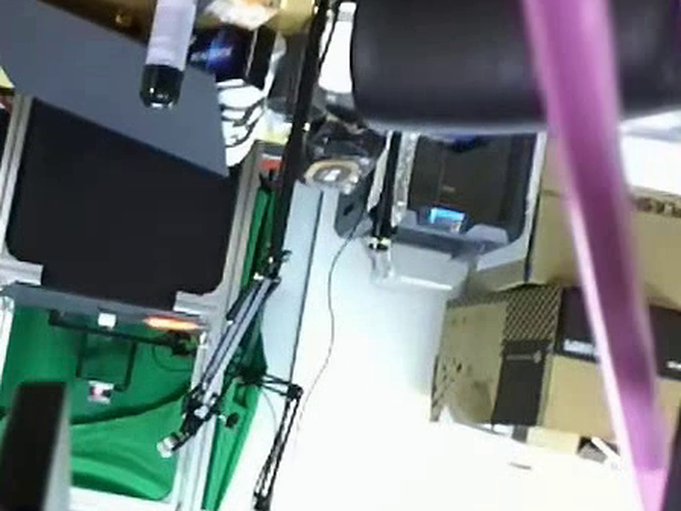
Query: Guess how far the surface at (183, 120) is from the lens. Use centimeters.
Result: I'd say 183.3 centimeters.
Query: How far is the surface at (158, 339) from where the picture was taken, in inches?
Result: Roughly 148.2 inches from the viewpoint.
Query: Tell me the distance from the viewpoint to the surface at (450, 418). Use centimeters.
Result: 402.2 centimeters from the camera.
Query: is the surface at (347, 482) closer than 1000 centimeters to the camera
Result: yes
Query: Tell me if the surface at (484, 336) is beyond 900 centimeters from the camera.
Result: no
